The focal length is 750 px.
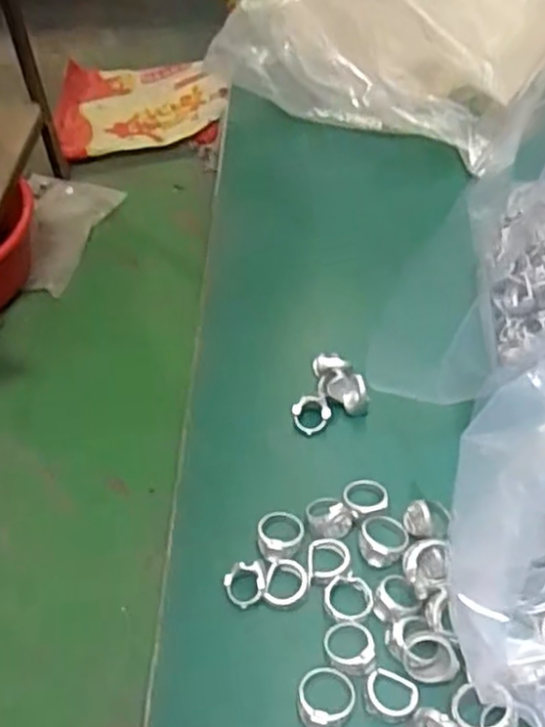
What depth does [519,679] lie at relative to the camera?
0.327 metres

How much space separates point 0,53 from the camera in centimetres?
216.1

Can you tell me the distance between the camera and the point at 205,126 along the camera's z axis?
184.4 centimetres

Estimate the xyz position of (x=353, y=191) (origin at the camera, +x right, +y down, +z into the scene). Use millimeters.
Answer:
(61, -131, 612)

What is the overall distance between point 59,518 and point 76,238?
629mm

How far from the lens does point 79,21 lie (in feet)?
7.372

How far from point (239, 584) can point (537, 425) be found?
0.158 metres

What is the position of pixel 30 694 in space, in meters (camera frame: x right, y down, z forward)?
(-0.334, 0.459, 0.969)

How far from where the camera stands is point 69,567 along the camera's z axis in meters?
1.141

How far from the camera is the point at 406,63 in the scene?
2.156 feet

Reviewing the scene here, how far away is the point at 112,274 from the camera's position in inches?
62.69

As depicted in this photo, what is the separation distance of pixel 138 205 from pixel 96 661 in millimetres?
1061

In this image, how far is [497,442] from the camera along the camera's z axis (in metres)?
0.311

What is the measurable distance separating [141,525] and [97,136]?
3.534 feet

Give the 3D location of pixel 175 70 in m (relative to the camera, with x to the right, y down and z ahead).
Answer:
(-0.254, -0.722, 1.963)

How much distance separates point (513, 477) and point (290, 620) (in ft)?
0.414

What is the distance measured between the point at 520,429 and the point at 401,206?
31.6 centimetres

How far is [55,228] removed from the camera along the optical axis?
166.1 centimetres
